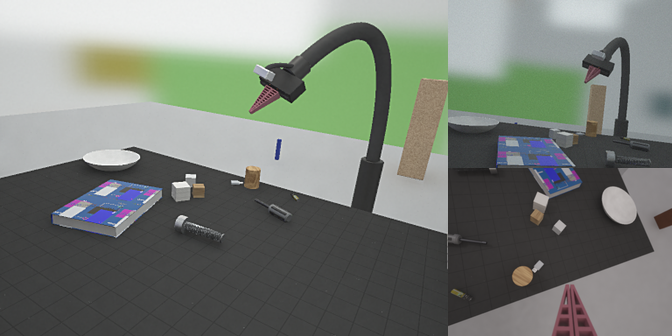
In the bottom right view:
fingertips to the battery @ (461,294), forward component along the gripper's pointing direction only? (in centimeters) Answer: approximately 8.2 centimeters
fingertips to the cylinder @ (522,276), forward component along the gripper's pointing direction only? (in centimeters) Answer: approximately 10.8 centimeters
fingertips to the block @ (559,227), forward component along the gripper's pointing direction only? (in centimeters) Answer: approximately 26.0 centimeters
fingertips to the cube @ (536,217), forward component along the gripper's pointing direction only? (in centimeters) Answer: approximately 26.2 centimeters
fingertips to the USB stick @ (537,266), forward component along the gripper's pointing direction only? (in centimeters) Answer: approximately 17.1 centimeters
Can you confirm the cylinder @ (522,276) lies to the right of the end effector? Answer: no
